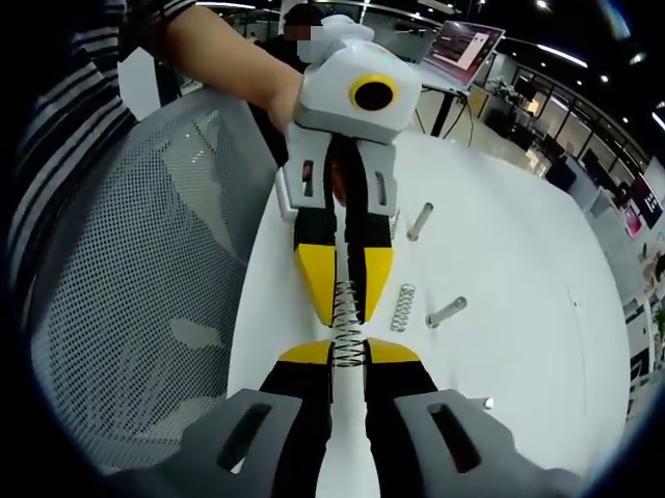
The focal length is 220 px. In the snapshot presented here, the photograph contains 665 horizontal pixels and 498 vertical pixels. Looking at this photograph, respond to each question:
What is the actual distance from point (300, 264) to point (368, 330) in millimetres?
118

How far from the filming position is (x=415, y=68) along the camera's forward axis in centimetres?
50.0

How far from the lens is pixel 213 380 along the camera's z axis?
0.175 metres

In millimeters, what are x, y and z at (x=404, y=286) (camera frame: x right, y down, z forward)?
(70, 45, 233)

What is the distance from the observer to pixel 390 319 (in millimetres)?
211

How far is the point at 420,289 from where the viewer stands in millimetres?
235

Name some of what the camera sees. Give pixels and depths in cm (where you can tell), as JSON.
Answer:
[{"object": "loose spring", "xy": [402, 308], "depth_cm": 21.7}, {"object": "grey mesh chair", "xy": [134, 270]}]

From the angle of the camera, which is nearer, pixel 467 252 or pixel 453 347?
pixel 453 347

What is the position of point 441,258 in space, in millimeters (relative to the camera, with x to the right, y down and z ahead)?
(129, 16, 264)

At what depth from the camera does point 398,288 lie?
0.763 feet

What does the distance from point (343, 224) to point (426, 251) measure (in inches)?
4.41

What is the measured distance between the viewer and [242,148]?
0.258 metres

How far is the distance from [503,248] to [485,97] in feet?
16.868

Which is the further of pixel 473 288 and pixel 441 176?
pixel 441 176

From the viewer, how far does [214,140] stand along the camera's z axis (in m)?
0.210

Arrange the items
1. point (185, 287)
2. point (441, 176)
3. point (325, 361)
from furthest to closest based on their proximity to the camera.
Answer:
point (441, 176)
point (185, 287)
point (325, 361)

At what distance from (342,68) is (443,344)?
250mm

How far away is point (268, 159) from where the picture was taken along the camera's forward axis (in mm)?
314
